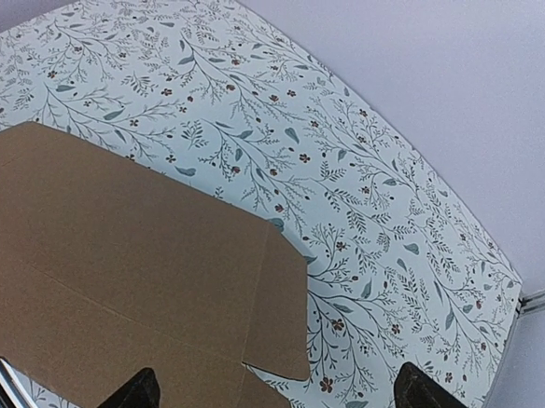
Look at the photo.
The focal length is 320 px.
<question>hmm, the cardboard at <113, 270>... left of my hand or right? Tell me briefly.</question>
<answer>Left for the cardboard.</answer>
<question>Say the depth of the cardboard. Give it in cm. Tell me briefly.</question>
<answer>Around 19.7 cm.</answer>
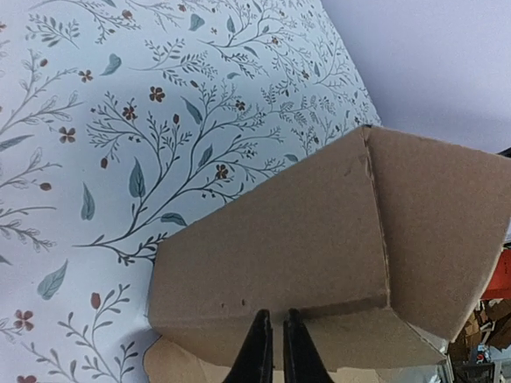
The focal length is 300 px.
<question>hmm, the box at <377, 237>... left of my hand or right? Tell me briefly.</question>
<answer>Right for the box at <377, 237>.</answer>
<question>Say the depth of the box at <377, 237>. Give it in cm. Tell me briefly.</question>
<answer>Around 8.5 cm.</answer>
